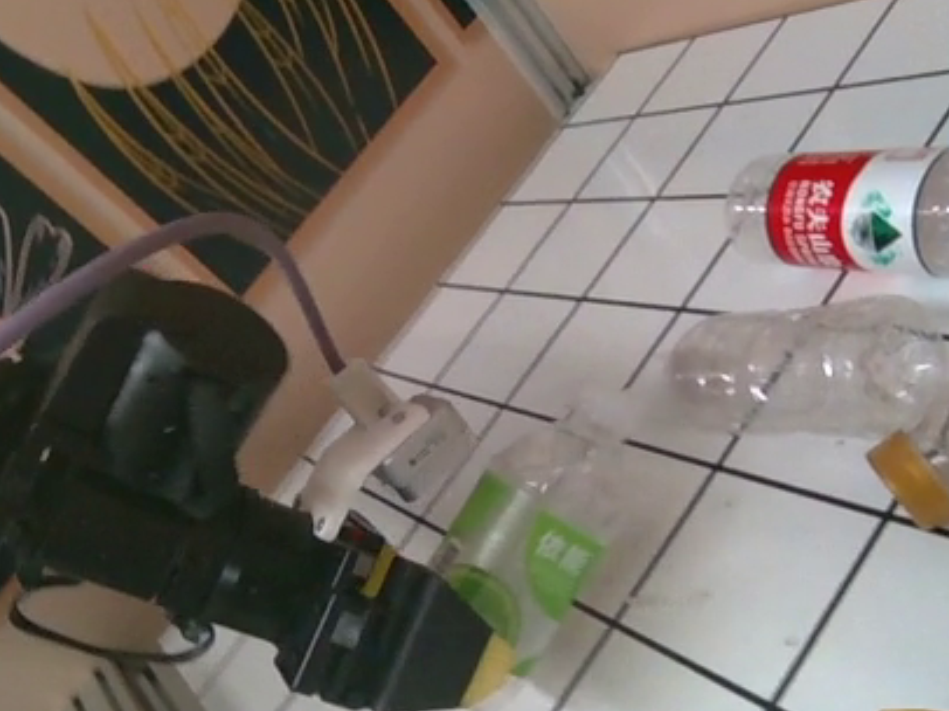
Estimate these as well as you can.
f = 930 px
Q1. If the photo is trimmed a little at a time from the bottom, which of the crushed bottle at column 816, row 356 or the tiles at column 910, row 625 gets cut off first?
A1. The tiles

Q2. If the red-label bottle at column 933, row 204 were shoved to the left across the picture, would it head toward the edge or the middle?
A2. The middle

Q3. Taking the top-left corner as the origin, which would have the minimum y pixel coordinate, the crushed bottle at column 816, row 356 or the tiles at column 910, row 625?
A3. The crushed bottle

